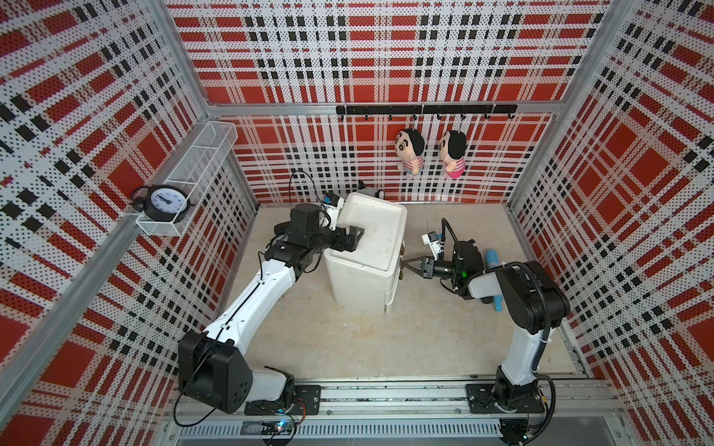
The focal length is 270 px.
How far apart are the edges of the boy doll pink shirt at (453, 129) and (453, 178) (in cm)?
17.2
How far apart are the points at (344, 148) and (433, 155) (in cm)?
35.9
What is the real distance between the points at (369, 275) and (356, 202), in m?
0.27
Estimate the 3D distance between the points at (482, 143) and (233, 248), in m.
1.08
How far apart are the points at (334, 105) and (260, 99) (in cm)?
24.9
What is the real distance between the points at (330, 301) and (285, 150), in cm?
60.7
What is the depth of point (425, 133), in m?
1.02
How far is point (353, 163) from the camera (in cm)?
113.1
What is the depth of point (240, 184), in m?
1.13
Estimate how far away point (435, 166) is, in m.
1.15
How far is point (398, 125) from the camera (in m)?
0.99
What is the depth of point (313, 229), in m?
0.62
